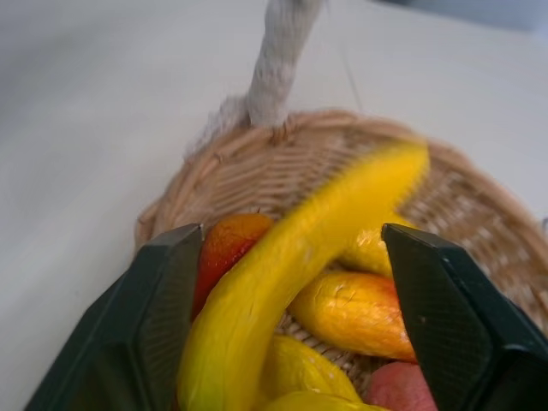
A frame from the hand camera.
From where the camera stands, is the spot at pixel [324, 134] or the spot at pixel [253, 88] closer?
spot at pixel [253, 88]
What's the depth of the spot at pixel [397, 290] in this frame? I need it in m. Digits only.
0.092
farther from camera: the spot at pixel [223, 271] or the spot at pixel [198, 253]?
spot at pixel [223, 271]
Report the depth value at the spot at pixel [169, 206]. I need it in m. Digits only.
0.148
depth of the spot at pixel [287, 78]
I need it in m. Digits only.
0.136
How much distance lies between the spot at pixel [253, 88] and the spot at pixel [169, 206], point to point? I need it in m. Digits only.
0.062
